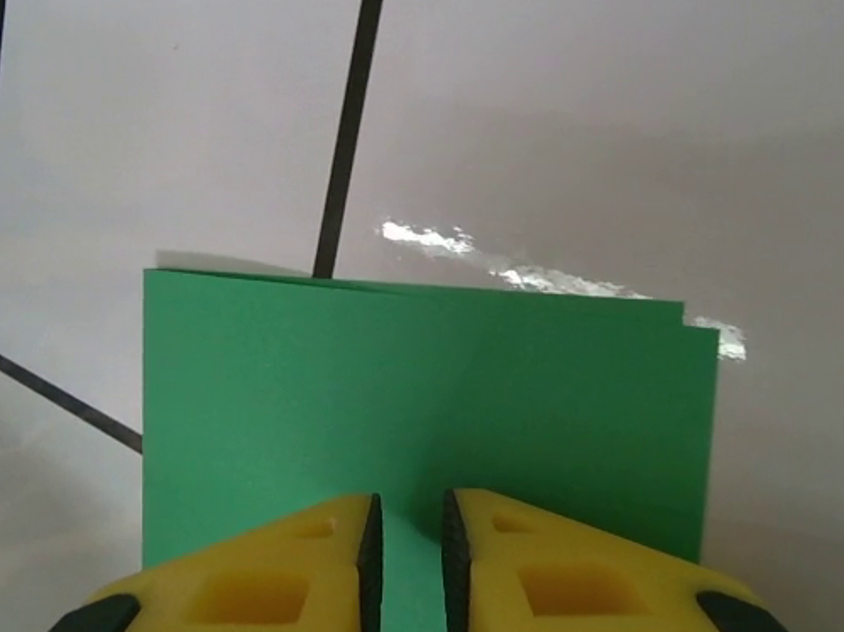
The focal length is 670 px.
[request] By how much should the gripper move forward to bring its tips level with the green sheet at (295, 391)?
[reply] 22mm more.
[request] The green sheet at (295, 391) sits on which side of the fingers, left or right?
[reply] left
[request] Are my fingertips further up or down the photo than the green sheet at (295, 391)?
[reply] The fingertips are further down in the photo.
